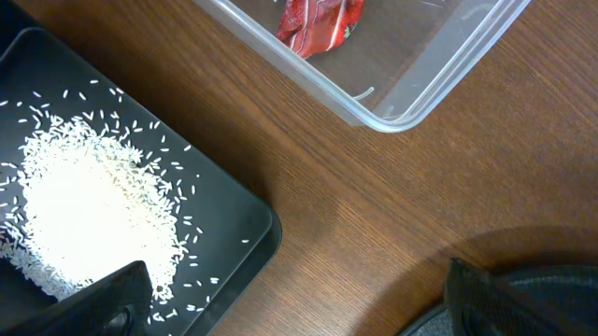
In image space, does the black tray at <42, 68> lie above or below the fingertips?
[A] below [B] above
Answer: [B] above
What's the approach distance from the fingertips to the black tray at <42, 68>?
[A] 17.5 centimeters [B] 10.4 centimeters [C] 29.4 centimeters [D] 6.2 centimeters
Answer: [A] 17.5 centimeters
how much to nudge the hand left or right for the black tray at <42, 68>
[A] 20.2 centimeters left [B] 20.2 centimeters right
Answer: [A] 20.2 centimeters left
